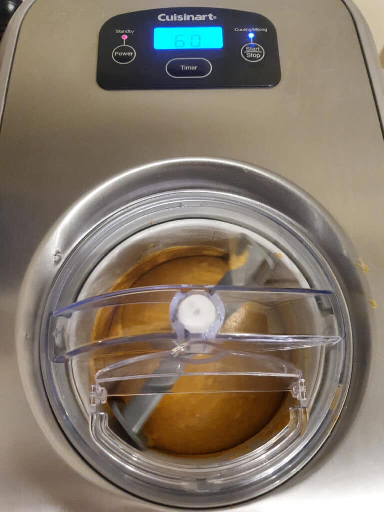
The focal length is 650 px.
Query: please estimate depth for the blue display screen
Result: about 48.1 cm
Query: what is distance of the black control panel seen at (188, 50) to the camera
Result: about 47.9 cm
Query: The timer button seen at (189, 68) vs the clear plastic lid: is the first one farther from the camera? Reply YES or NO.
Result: YES
